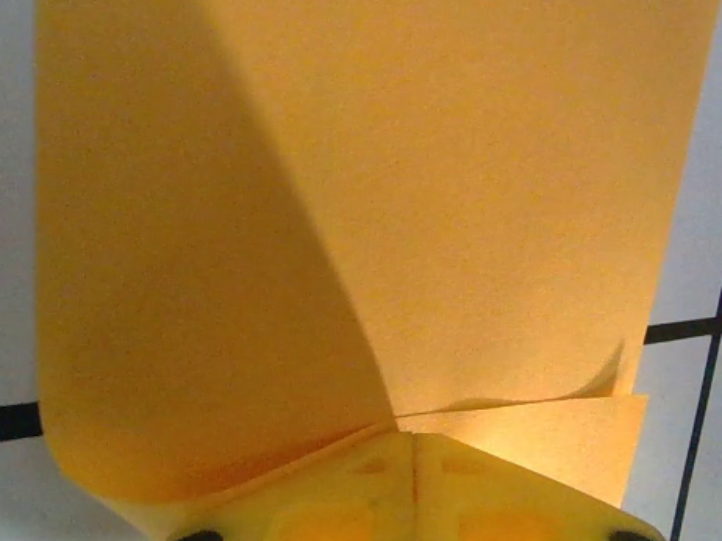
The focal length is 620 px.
Point 89,53 appears at a camera distance of 0.062 m.
The distance between the camera and point 407,482 comes out to 0.076 m.
Along the camera's viewing axis, point 311,508 is 0.073 m out.
Comparing point 564,363 and point 380,255, the more distant object is point 564,363.
Taking depth into account, point 89,53 and point 564,363 are 0.086 m apart.
The depth of point 349,330 is 0.084 m.
Taking depth into account, point 349,330 and point 407,482 are 0.021 m apart.
